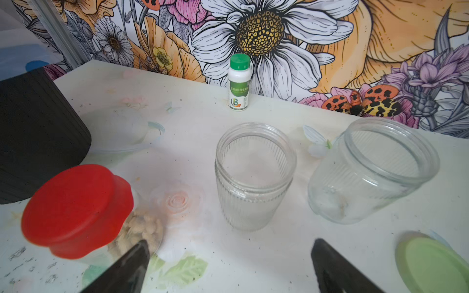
Hit the jar @ 85,216 from its right side, as seen in the image: would it move toward the picture's middle?
=> no
If the image were rotated 180 degrees, which side of the green cap @ 240,60 would the jar @ 85,216 be on, right or left?
=> right
Would the lens need a longer focus distance for the jar @ 85,216 than for the green cap @ 240,60?
=> no
If a flash went off at the camera, which object would its light reach last, the jar @ 85,216 or the green cap @ 240,60?
=> the green cap
